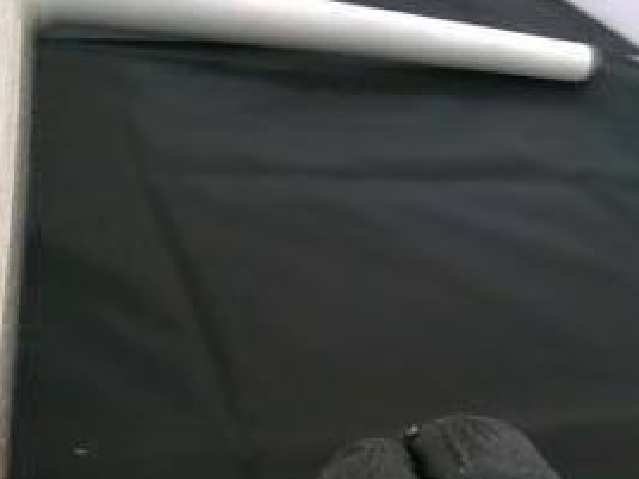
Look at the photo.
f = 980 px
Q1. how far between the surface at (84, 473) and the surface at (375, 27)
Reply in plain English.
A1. 0.563m

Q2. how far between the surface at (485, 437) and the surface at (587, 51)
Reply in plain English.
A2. 0.803m

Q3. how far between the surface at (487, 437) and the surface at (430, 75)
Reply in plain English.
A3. 0.777m

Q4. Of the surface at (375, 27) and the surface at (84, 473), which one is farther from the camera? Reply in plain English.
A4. That would be the surface at (375, 27).

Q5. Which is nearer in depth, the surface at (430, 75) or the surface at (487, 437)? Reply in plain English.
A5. Going with the surface at (487, 437).

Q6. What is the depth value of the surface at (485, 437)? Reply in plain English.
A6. The camera is 0.085m from the surface at (485, 437).

